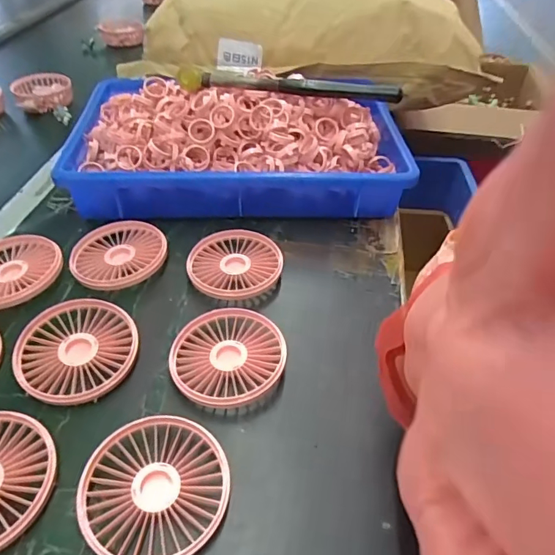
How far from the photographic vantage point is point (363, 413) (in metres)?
0.34

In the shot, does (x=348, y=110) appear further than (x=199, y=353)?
Yes

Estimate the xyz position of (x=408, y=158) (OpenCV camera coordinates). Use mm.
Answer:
(134, -122, 474)

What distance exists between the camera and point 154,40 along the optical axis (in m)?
0.60

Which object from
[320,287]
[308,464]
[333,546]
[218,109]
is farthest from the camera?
[218,109]

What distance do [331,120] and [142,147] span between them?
0.678ft

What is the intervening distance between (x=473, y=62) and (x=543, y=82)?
24.37 inches

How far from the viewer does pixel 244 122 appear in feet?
1.63

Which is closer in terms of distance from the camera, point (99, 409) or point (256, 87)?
point (99, 409)

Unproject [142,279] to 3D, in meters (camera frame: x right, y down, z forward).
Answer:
(-0.121, 0.002, 0.416)

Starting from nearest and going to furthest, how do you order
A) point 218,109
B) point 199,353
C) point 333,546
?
point 333,546 → point 199,353 → point 218,109

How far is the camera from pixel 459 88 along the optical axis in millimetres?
613

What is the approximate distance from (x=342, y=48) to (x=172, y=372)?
1.556 feet

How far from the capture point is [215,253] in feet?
1.47

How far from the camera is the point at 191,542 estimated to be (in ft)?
0.88

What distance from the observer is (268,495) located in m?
0.30

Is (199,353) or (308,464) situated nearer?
(308,464)

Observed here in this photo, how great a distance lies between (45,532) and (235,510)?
11.3 cm

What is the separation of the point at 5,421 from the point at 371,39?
574mm

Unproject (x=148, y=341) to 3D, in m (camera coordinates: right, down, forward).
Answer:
(-0.105, 0.051, 0.376)

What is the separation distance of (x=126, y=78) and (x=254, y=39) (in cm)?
17.8

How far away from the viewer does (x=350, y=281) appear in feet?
1.45

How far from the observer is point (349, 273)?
1.464 feet
